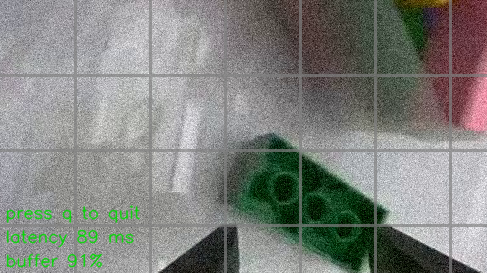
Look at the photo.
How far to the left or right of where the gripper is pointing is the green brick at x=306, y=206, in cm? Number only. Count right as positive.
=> 0.9
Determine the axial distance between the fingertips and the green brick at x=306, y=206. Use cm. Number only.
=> 6.1
